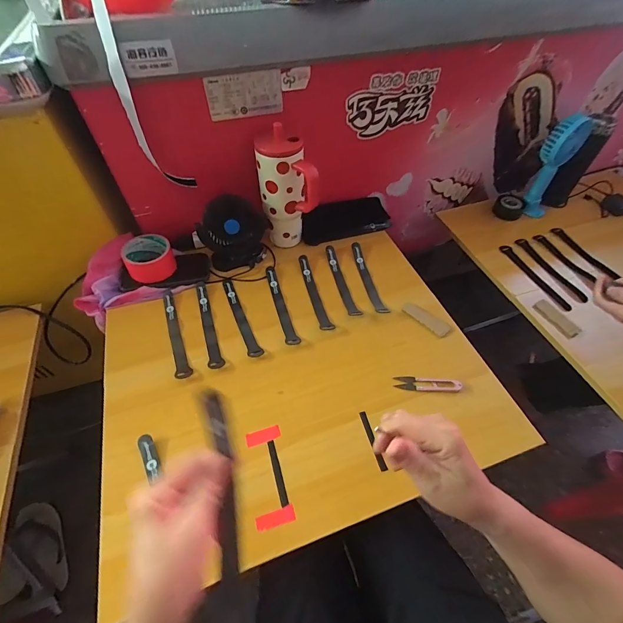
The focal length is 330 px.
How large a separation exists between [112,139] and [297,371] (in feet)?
1.621

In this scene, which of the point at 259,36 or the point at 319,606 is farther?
the point at 259,36

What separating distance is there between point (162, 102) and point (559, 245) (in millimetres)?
888

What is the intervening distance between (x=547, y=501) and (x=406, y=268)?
845mm

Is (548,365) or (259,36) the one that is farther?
(548,365)

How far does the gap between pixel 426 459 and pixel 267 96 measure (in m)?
0.590

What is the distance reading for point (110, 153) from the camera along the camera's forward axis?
574 mm

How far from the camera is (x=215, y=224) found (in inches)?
24.72

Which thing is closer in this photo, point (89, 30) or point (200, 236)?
point (89, 30)

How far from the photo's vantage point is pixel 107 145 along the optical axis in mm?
561

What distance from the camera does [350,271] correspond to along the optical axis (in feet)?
2.241

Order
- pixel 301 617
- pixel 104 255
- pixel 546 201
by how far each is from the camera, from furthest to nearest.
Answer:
pixel 546 201, pixel 104 255, pixel 301 617

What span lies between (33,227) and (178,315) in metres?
0.491

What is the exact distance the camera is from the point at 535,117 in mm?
734

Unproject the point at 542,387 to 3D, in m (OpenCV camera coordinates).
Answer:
(0.750, 0.248, 1.081)

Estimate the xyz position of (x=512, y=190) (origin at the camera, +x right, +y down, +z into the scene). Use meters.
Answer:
(0.552, -0.333, 0.917)

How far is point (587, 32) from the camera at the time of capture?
0.690 meters

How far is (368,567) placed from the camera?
0.440 metres

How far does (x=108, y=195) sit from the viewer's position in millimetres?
627

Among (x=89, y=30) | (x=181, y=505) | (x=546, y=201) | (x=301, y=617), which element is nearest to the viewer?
(x=181, y=505)

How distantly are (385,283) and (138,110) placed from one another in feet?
1.642

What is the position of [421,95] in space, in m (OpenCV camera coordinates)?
(0.210, -0.412, 0.634)

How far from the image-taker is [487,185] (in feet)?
2.855
